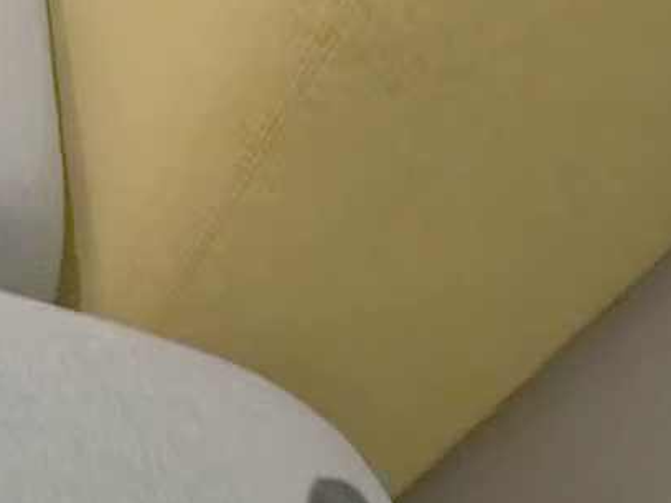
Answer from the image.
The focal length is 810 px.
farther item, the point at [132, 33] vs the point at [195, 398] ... the point at [132, 33]
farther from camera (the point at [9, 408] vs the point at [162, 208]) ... the point at [162, 208]
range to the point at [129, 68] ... 58.8 centimeters
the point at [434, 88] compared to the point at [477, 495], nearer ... the point at [434, 88]
